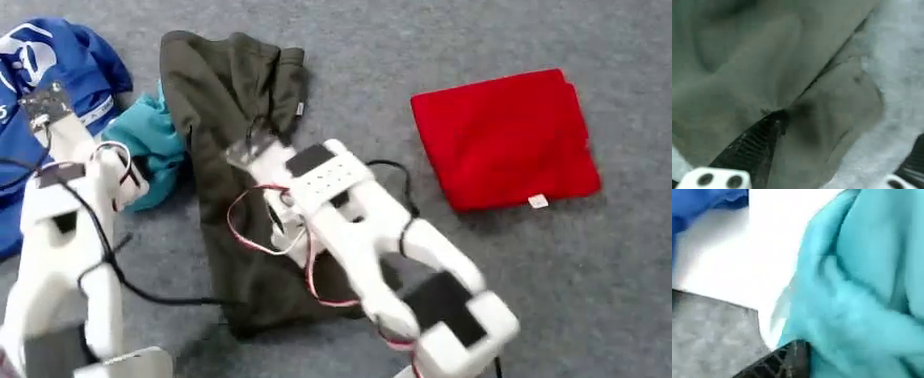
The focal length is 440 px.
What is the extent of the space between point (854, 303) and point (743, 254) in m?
0.05

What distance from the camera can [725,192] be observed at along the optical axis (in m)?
0.14

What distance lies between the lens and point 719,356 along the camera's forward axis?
15.4 centimetres

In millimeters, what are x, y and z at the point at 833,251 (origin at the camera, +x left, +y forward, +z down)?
(-10, 130, -9)

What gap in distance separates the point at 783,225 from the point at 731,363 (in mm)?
51

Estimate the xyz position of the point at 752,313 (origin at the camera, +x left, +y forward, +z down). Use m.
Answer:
(0.015, 0.154, 0.010)

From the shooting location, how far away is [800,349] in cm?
12.1

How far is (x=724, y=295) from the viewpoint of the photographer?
0.499 ft

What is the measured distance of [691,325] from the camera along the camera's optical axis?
0.15 meters

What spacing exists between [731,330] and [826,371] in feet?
0.13

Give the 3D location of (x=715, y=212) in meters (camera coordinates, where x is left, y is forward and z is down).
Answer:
(0.028, 0.153, -0.024)

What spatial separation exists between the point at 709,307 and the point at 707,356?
17 mm

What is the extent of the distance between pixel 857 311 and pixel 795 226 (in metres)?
0.04

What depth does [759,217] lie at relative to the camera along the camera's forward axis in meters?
0.14

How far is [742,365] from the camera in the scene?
154 millimetres

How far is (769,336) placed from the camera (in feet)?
0.48

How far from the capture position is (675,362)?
0.15 metres
